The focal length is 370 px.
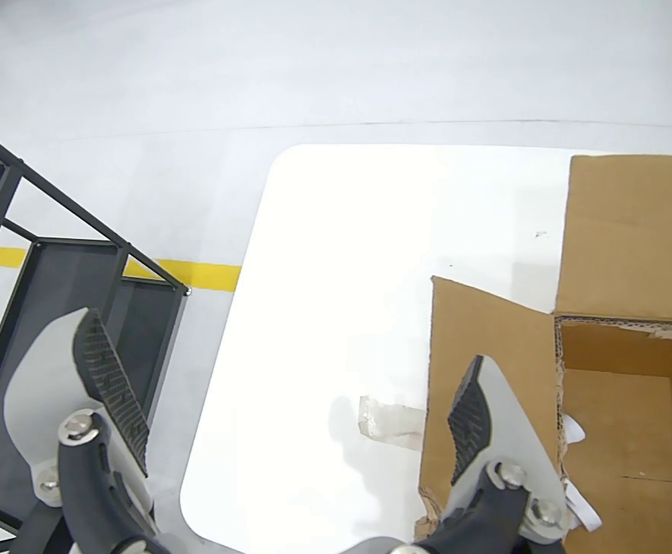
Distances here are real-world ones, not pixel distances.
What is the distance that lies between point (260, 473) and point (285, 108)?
1.405 meters

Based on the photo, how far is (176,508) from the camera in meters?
0.939

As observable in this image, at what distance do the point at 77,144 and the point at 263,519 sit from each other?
6.202ft

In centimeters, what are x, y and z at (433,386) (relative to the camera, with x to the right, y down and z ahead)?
(6.0, 6.7, 22.9)

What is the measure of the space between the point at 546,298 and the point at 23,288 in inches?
48.96

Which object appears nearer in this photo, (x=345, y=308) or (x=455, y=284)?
(x=455, y=284)

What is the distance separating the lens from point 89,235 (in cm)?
138.7

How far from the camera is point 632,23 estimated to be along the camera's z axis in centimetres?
144.6

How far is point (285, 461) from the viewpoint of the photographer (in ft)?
1.375

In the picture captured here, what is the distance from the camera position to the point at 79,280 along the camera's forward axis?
3.012ft

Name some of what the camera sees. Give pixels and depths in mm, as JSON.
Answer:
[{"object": "cardboard box", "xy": [643, 226], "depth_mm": 298}, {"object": "worktop", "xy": [287, 240], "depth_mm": 548}]

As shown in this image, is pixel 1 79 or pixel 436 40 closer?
pixel 436 40

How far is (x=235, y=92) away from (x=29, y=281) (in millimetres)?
1108

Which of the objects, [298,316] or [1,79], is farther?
[1,79]

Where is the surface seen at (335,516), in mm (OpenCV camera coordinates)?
(3, 275, 389)

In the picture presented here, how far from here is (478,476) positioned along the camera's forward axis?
8.8 cm

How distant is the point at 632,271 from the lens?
29.7 centimetres

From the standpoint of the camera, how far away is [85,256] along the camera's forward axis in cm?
94.7
